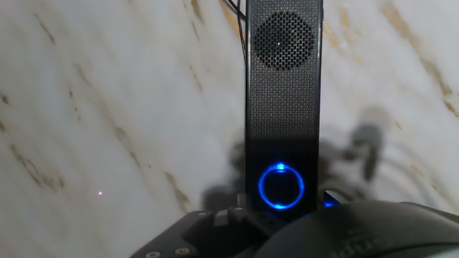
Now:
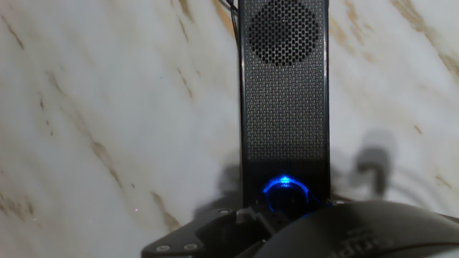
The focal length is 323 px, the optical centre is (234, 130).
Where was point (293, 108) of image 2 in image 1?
[290, 106]
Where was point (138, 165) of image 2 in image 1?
[154, 148]
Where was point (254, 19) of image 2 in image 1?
[259, 29]
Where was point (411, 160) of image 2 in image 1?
[390, 150]
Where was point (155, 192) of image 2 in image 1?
[169, 172]
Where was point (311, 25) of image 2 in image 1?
[307, 36]
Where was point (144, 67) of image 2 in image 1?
[160, 62]
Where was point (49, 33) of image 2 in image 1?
[76, 29]
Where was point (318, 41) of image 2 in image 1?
[312, 50]
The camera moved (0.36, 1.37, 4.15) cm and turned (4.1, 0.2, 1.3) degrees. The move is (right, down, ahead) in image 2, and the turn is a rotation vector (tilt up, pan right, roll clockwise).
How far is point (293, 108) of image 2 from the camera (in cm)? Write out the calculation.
Same point in image 1: (290, 106)
Lens distortion: small
Corrected for the turn = (290, 106) rotated by (-4.1, -0.2, -1.3) degrees = (288, 128)
Shift in y = 128 − 108 = 20 px
Pixels from centre = 128 − 130 = -2 px
Depth = (focal length × move down − pixels from centre × move ahead) ÷ shift = (323 × 1.37 − (-2) × 4.15) ÷ 20 = (442.51 − (-8.3)) ÷ 20 = 450.81 ÷ 20 = 22.5 cm
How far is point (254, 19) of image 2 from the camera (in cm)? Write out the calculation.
Same point in image 1: (259, 29)
Lens distortion: small
Corrected for the turn = (259, 29) rotated by (-4.1, -0.2, -1.3) degrees = (255, 53)
Shift in y = 53 − 19 = 34 px
Pixels from centre = 53 − 130 = -77 px
Depth = (focal length × move down − pixels from centre × move ahead) ÷ shift = (323 × 1.37 − (-77) × 4.15) ÷ 34 = (442.51 − (-319.55)) ÷ 34 = 762.06 ÷ 34 = 22.4 cm
